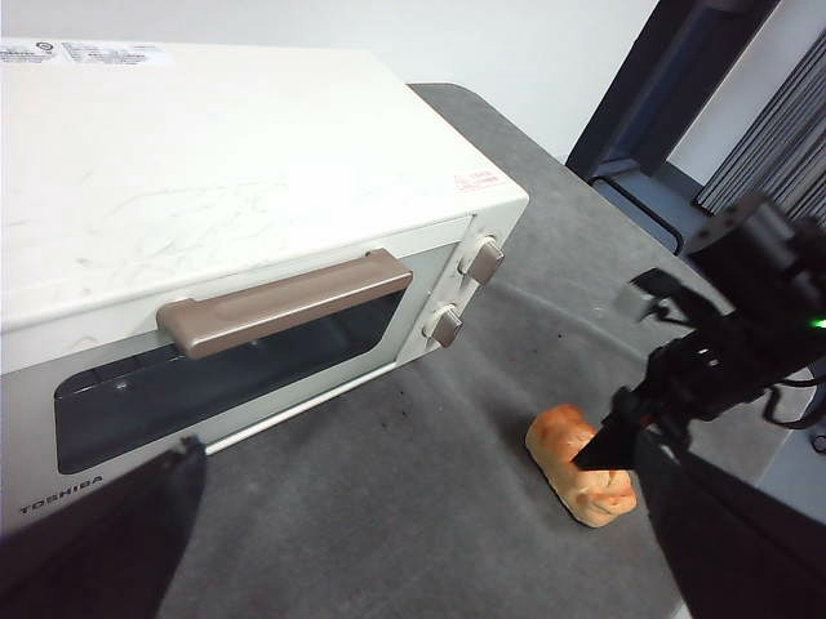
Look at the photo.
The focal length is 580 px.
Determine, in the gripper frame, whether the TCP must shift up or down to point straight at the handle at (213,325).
Down.
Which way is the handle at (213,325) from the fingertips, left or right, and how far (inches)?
Left 3.6 in.
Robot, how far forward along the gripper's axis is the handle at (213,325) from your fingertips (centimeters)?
About 13.3 cm.
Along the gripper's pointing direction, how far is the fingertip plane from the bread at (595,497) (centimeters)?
About 28.8 cm.
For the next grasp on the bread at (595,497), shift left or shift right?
Right.
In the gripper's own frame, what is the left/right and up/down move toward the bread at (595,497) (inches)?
Right 5.5 in, then down 9.4 in.
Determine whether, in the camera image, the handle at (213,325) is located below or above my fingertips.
Above.
